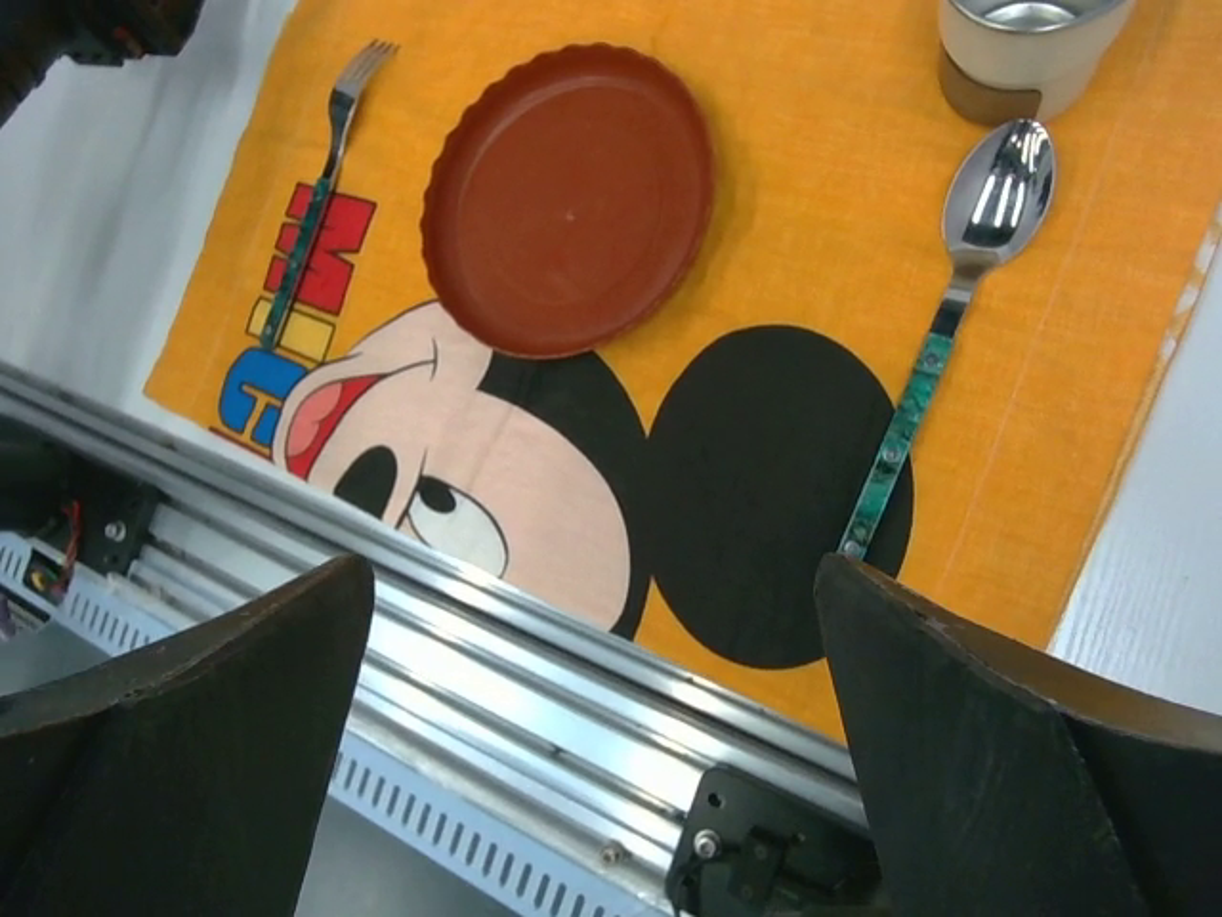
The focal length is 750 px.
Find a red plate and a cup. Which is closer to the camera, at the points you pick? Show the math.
Red plate: pixel (569, 190), depth ≈ 41.2 cm
Cup: pixel (1020, 58), depth ≈ 28.9 cm
Depths: 28.9 < 41.2
Answer: cup
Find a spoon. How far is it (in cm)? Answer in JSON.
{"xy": [999, 199], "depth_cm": 32.3}
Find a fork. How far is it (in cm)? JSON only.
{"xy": [350, 85], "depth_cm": 47.2}
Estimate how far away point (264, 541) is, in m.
0.469
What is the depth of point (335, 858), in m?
0.432
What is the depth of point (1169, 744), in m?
0.062
